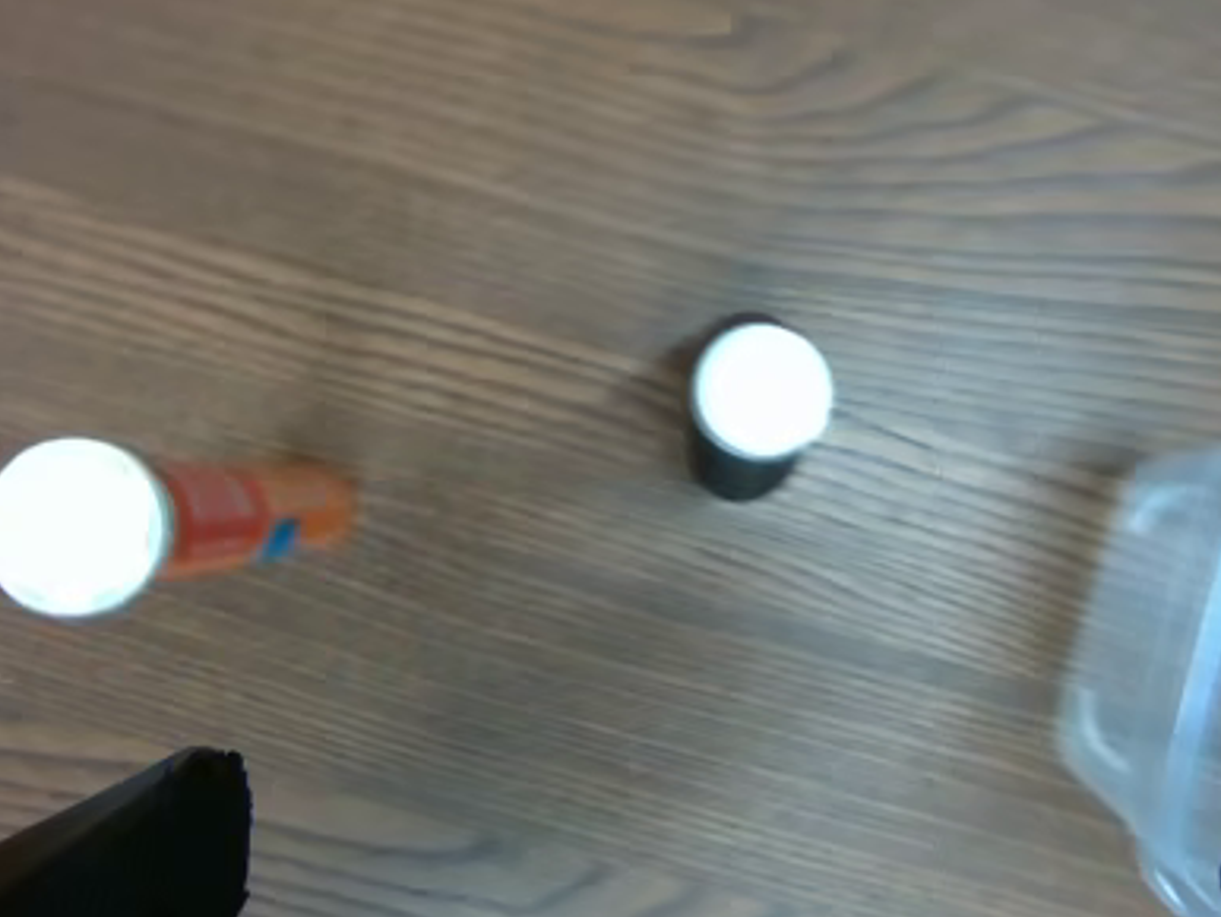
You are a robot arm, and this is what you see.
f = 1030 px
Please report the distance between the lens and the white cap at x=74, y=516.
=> Its depth is about 19.6 cm.
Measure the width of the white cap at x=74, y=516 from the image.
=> 3.5 cm
